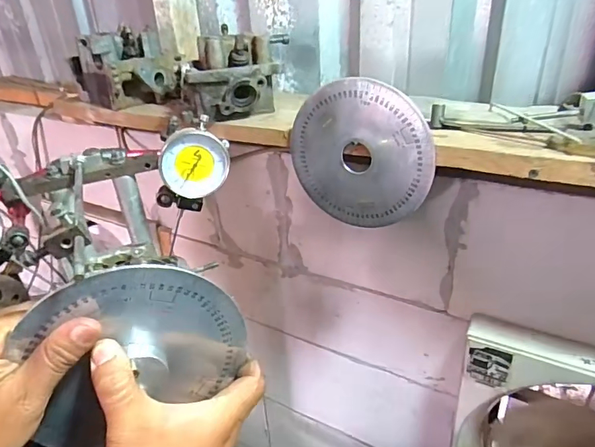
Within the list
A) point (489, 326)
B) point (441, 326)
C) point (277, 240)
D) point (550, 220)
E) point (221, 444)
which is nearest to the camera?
point (221, 444)

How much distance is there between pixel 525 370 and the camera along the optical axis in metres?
0.540

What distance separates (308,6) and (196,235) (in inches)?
17.32

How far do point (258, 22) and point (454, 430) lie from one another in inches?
27.08

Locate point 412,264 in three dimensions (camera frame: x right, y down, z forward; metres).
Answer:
(0.159, 0.057, 0.623)

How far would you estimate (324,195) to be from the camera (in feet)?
1.739

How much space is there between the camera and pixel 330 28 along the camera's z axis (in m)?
0.669

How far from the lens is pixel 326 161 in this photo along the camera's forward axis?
0.510 metres

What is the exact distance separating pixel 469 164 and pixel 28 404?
1.311 feet

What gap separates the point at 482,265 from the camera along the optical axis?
1.864 ft

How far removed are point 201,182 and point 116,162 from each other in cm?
7.1

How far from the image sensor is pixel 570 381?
0.525m

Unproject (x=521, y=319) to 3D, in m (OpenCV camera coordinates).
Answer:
(0.272, 0.117, 0.546)

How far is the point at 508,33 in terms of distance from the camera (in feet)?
1.774

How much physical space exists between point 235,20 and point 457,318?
0.591 m

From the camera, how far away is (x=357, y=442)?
858mm

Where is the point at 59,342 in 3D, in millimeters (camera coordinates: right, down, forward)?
(-146, 73, 275)

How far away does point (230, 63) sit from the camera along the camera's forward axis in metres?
0.575

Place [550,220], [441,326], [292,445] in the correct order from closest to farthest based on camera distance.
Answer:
[550,220]
[441,326]
[292,445]

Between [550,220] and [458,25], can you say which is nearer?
[550,220]

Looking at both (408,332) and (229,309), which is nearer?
(229,309)

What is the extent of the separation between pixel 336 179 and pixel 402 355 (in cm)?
33.8

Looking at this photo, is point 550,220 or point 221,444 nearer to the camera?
point 221,444
